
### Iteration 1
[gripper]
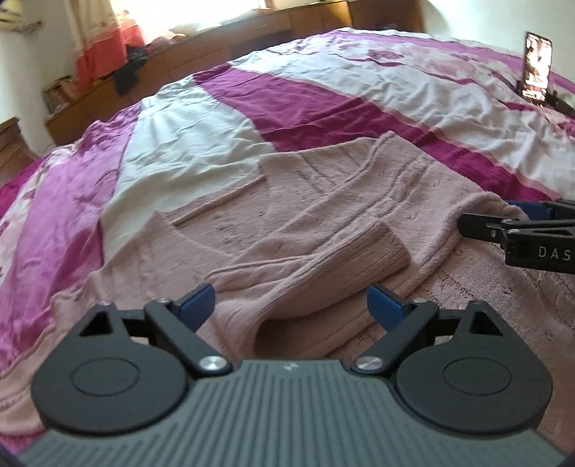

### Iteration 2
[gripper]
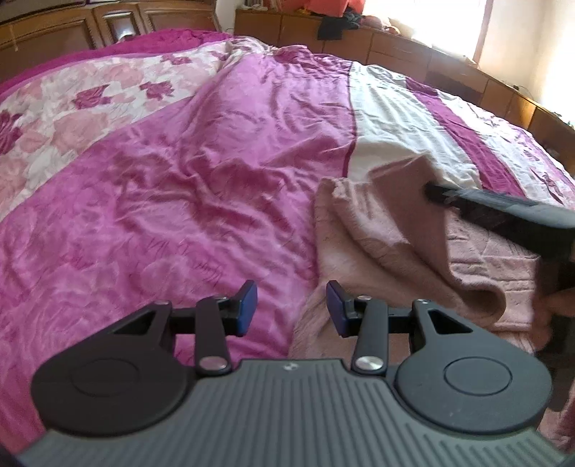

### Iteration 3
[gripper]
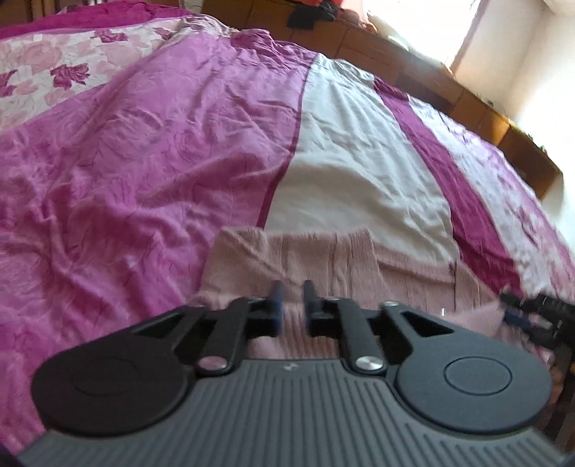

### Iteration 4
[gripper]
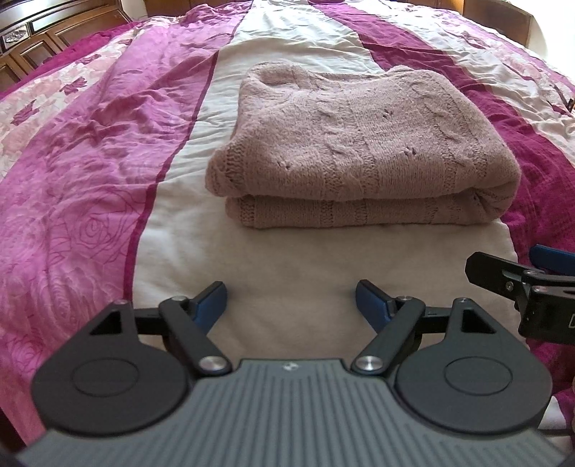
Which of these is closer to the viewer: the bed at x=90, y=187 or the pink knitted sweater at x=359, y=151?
pink knitted sweater
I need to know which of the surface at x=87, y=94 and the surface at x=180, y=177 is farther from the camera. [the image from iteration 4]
surface at x=87, y=94
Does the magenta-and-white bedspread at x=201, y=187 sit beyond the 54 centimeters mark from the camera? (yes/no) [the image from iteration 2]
No.
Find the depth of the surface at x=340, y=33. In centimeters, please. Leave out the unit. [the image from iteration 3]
166.8
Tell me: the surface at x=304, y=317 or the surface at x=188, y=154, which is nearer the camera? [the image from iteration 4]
surface at x=304, y=317
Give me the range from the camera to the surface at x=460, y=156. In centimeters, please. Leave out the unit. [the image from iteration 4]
13.8
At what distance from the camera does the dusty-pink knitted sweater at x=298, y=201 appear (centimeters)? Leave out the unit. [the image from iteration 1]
27.3
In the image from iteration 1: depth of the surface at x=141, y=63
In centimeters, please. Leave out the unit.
156.7
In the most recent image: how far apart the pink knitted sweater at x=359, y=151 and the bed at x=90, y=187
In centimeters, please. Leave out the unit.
25.0
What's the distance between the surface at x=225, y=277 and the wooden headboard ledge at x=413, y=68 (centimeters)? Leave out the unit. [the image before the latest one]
229.0
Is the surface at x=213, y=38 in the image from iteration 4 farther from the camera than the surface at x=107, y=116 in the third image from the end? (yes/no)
Yes.
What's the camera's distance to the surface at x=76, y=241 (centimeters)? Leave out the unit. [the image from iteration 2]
20.5
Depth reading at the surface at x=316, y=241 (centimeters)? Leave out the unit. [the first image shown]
22.2
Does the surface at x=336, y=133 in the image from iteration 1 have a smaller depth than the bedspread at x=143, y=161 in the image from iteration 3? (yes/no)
No.
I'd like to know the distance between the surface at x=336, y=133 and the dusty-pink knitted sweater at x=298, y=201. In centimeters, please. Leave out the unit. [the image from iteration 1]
14.9
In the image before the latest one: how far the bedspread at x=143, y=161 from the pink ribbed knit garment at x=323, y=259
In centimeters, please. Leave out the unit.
20.6
